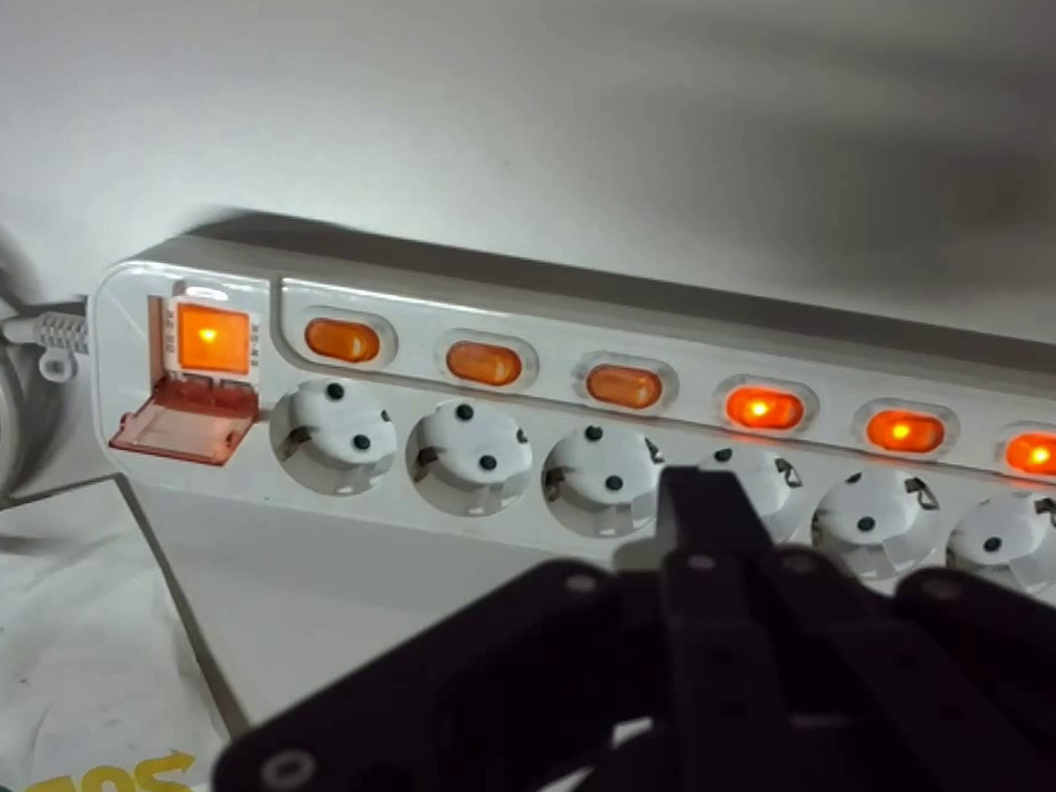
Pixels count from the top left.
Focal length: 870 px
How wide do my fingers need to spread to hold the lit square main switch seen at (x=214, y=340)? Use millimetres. 23 millimetres
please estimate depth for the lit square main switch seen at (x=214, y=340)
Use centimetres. 26.0 centimetres
